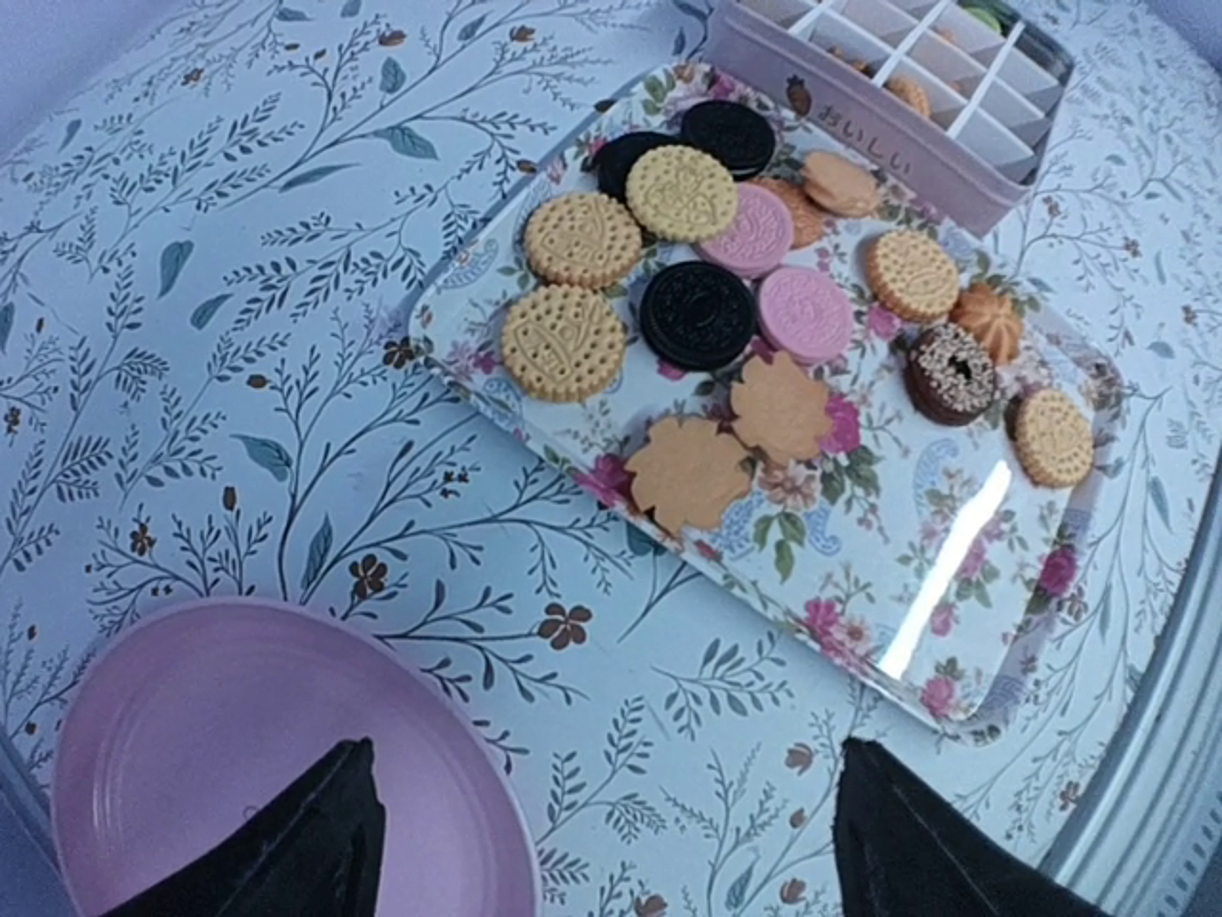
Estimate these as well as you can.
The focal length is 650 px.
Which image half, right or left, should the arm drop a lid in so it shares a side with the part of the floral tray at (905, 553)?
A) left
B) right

B) right

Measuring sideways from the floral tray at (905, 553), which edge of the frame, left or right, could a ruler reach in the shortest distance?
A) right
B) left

A) right

